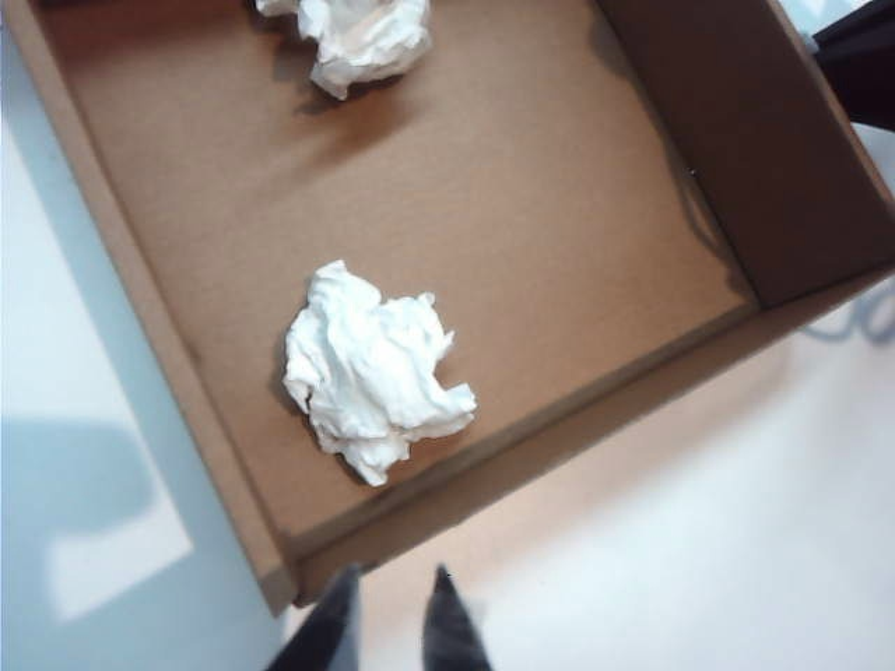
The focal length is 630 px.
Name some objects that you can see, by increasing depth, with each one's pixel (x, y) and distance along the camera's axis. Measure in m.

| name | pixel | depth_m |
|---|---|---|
| crumpled white tissue | [361, 366] | 0.166 |
| crumpled white tissue | [358, 41] | 0.193 |
| brown cardboard box | [611, 206] | 0.235 |

